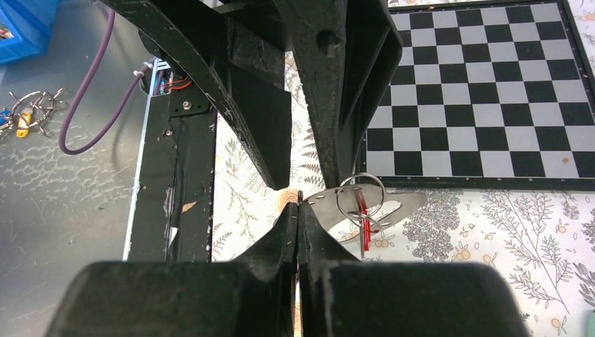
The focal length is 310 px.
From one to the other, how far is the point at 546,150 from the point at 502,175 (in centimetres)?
6.6

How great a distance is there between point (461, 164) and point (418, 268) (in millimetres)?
408

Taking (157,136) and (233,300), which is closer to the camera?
(233,300)

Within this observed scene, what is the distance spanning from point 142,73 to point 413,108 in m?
0.477

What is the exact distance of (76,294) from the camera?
0.104 ft

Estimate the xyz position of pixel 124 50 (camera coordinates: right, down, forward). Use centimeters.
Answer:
(-34.0, -23.1, 59.9)

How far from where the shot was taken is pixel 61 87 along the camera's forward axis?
584 mm

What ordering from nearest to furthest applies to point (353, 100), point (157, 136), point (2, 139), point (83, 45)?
point (353, 100) → point (157, 136) → point (2, 139) → point (83, 45)

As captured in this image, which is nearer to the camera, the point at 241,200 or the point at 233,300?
the point at 233,300

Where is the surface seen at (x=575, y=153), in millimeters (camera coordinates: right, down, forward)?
(345, -18, 372)

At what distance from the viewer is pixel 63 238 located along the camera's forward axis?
0.460 metres

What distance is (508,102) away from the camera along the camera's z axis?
410 mm

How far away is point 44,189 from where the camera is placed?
501 millimetres

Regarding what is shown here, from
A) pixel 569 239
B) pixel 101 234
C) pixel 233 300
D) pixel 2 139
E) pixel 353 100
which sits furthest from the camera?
pixel 2 139

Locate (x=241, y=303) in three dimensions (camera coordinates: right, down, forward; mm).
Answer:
(-6, 14, 32)

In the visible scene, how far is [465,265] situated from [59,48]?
32.59 inches

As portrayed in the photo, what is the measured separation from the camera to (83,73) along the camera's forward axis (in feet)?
1.935

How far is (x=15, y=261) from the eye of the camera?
459 millimetres

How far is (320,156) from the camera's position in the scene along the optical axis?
0.445ft

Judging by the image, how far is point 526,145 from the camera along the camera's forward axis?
38.5cm

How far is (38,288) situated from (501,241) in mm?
630

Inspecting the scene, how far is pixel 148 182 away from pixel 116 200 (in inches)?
2.21

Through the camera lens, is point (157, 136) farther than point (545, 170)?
Yes
